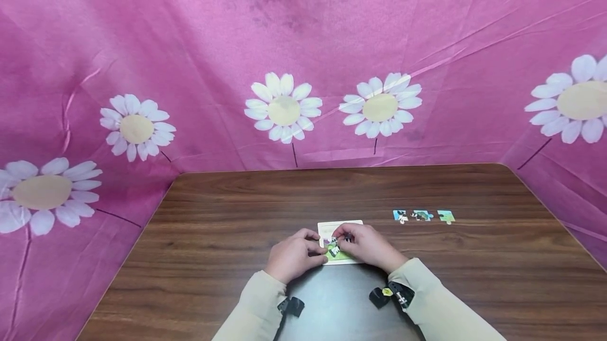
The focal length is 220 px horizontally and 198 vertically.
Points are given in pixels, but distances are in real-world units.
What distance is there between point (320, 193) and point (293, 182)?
9.2 centimetres

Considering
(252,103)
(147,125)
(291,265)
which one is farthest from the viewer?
(147,125)

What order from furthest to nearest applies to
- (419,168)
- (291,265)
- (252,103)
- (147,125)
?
(419,168), (147,125), (252,103), (291,265)

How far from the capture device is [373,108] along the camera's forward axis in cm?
52.5

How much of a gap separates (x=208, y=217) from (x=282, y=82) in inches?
16.68

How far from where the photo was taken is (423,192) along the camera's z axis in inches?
22.87

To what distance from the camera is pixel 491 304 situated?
38.7cm

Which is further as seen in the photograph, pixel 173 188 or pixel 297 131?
pixel 173 188

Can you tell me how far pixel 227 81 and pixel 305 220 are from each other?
397 mm

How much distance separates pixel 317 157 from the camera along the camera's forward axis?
24.46 inches

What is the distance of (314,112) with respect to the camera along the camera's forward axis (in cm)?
53.8

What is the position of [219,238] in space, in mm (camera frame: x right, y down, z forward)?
(-195, 184, 534)

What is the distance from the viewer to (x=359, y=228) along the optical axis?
1.449 ft

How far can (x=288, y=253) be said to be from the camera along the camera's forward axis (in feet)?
1.344

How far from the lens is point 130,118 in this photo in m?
0.514

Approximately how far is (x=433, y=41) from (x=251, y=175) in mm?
569

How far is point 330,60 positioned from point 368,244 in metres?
0.406

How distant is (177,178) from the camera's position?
0.700m

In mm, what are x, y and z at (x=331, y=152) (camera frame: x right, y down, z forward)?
(94, -57, 615)

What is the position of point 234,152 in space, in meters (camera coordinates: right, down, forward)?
(-0.189, -0.059, 0.637)

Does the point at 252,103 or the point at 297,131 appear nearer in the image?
the point at 252,103

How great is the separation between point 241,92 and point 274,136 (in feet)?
0.459

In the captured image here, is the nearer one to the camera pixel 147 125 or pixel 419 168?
pixel 147 125
